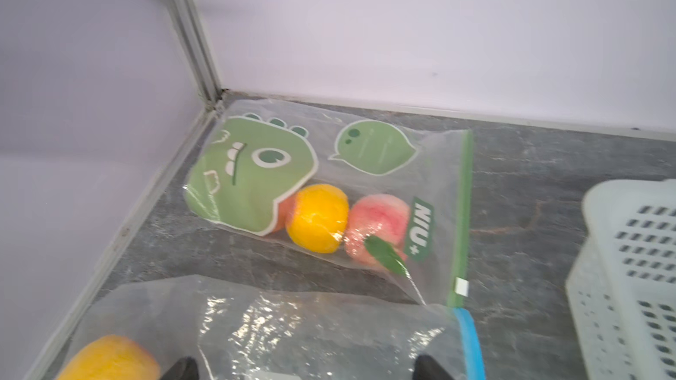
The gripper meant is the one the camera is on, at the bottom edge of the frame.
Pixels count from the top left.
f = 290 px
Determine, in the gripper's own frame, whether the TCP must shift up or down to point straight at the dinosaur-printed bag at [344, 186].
down
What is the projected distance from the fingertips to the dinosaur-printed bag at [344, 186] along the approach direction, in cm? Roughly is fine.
approx. 23 centimetres
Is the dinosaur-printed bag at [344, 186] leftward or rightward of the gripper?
right
